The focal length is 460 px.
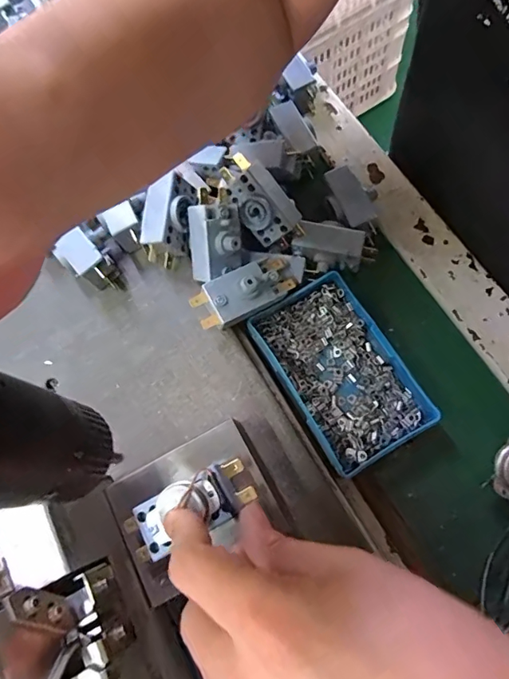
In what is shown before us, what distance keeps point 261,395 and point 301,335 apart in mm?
53

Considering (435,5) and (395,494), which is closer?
(435,5)

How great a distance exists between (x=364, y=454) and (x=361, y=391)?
1.60 inches

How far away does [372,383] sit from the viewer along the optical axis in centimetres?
29.7

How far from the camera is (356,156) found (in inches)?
13.60

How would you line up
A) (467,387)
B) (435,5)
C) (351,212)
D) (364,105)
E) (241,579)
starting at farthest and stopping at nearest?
(364,105) > (467,387) > (351,212) > (435,5) > (241,579)

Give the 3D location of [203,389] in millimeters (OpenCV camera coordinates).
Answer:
(-32, 31, 284)

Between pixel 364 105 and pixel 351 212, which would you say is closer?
pixel 351 212

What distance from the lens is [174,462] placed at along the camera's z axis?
24.9 centimetres

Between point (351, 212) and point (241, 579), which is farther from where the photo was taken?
point (351, 212)

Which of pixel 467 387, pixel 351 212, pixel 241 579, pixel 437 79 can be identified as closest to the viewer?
pixel 241 579

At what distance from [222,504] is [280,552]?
0.041m

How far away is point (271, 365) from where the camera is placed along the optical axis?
0.291m

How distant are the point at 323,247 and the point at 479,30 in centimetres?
13.9

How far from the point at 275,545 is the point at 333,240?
19.6 centimetres

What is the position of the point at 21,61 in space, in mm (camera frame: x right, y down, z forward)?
(-53, -63, 103)

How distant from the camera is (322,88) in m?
0.364

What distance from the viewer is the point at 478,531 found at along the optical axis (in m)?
0.261

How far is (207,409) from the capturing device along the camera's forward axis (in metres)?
0.280

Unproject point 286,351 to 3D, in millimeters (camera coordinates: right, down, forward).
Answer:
(21, 8, 303)

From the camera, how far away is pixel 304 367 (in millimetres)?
303

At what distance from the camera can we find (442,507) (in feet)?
0.904

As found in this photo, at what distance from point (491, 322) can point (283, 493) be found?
175 mm
